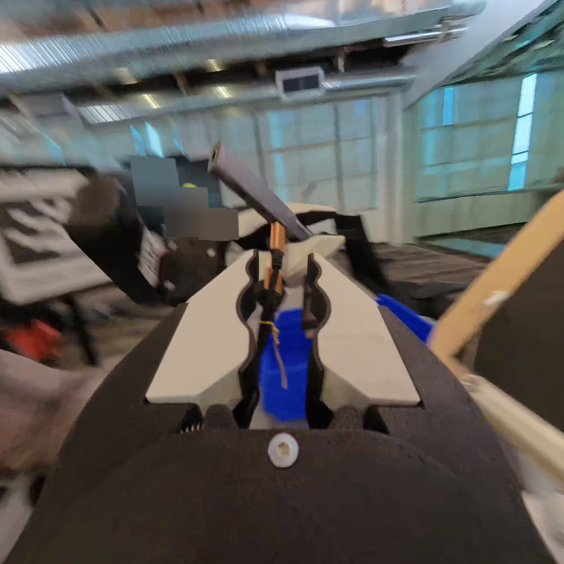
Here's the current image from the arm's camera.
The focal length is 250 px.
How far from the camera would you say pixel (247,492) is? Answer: ~0.04 m
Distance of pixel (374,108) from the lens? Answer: ~4.65 m
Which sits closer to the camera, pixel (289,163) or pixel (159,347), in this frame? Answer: Pixel (159,347)
